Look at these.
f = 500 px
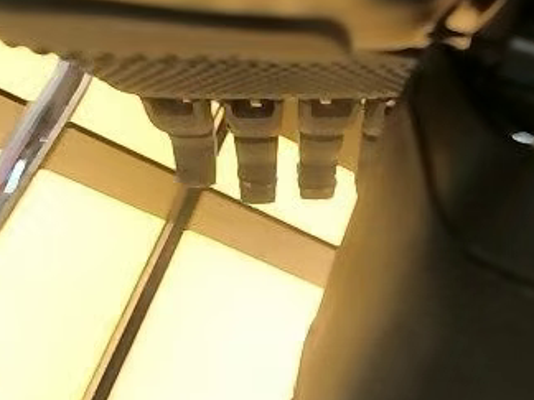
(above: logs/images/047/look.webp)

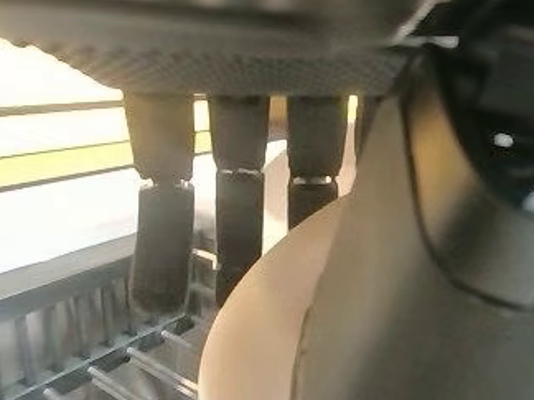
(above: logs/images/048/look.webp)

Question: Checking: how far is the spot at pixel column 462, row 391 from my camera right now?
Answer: 66 mm

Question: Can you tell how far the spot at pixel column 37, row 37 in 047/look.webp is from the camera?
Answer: 71 mm

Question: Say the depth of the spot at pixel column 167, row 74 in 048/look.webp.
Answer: 75 mm

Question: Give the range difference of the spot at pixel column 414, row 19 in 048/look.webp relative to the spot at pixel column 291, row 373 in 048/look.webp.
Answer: -43 mm

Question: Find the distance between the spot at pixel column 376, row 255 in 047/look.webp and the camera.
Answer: 60 mm

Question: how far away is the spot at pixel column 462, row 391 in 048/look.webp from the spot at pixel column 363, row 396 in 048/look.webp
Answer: 15 mm

